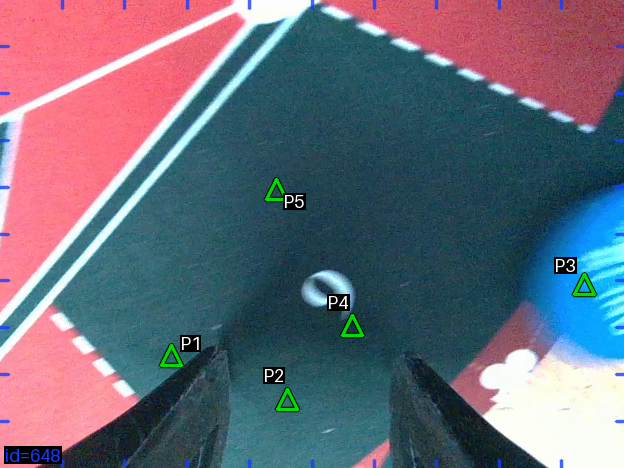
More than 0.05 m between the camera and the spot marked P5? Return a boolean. true
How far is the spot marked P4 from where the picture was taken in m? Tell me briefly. Roughly 0.098 m.
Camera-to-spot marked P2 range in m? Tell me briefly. 0.104 m or so.
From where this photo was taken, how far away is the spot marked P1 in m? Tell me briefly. Estimated at 0.098 m.
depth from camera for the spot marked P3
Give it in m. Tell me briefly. About 0.085 m from the camera.
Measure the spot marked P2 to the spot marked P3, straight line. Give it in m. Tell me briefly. Close to 0.076 m.
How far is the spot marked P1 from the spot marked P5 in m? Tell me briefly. Around 0.050 m.
